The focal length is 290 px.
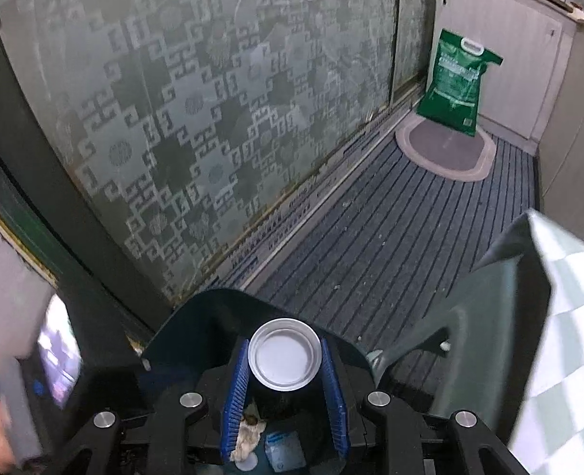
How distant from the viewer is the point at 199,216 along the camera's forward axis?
422 mm

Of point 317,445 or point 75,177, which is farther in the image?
point 317,445

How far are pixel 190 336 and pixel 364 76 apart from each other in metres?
0.702

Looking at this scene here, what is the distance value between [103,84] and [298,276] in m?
0.531

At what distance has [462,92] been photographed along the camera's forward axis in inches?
36.77

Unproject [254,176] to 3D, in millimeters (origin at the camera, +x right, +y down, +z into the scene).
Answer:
(-64, -105, 494)

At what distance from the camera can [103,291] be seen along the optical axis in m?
0.298

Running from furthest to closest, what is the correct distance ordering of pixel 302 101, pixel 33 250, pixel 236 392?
pixel 302 101, pixel 33 250, pixel 236 392

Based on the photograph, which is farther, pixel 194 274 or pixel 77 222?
pixel 194 274

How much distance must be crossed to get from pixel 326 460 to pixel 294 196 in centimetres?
51.9

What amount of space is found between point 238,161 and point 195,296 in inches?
9.08

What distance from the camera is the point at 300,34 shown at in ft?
1.326

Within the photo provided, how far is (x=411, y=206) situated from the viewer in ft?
2.519

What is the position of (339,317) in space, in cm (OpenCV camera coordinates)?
(9.8, 16.3, 57.8)

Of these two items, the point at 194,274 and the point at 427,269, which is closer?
the point at 194,274

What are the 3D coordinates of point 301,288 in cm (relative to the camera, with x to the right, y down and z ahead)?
(2.1, 11.0, 62.6)

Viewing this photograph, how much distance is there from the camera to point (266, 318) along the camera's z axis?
30.9cm

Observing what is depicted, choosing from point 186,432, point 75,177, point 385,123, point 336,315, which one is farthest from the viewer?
point 385,123

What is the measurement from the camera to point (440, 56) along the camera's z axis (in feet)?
3.005

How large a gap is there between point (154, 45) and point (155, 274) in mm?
306

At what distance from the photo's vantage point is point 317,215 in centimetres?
72.3

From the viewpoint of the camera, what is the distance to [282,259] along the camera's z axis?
66.3 cm

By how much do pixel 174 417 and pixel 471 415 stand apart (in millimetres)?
83
